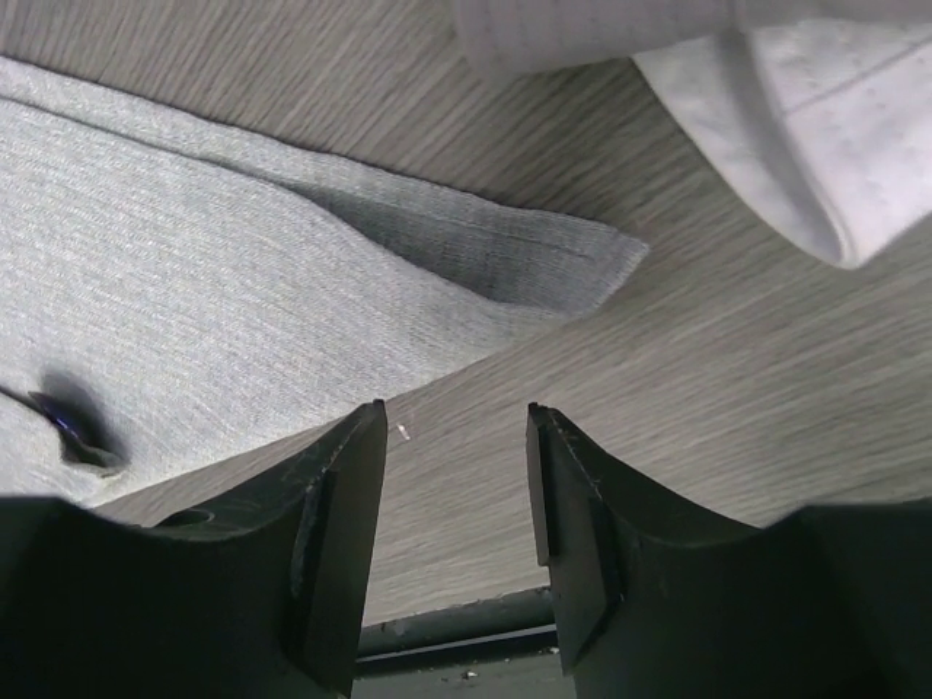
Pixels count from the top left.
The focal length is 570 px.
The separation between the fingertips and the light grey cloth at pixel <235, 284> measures 112 millimeters.
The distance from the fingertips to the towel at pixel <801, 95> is 101 millimeters.
